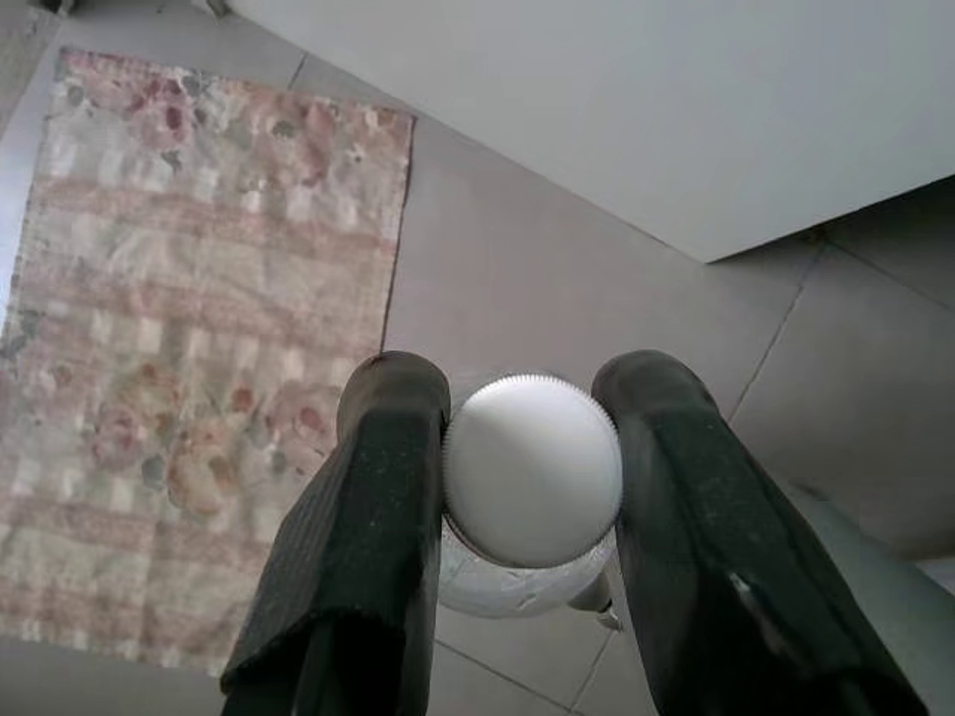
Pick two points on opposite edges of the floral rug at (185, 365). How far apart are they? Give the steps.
Real size ≈ 61.6 cm
Edge pixels: (129, 659), (241, 81)
Apparent size = √((241 - 129)² + (659 - 81)²) = 589 px
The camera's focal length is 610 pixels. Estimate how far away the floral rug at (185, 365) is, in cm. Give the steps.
Depth = focal length · real size / apparent size = 610 · 61.6 / 589 = 63.8 cm
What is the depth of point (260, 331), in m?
0.632
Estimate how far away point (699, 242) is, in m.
0.589
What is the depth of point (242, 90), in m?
0.617
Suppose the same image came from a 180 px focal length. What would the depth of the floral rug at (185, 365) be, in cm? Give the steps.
Depth = focal length · real size / apparent size = 180 · 61.6 / 589 = 18.8 cm
